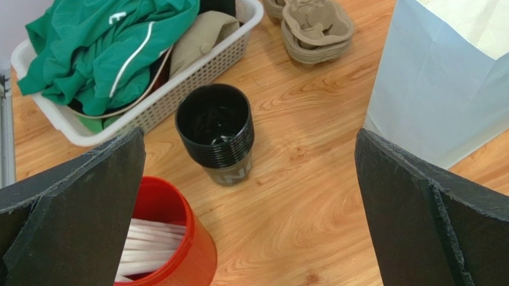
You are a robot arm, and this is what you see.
Let me know if the lidless black cup located at (213, 113) or the white plastic lattice basket located at (156, 107) is nearer to the fingertips. Reply in plain English.
The jaws are nearer to one of the lidless black cup located at (213, 113) and the white plastic lattice basket located at (156, 107), namely the lidless black cup.

How far do the arm's fingertips sit from the bag located at (493, 67)? Reply in plain English.
The distance from the fingertips to the bag located at (493, 67) is 249 mm.

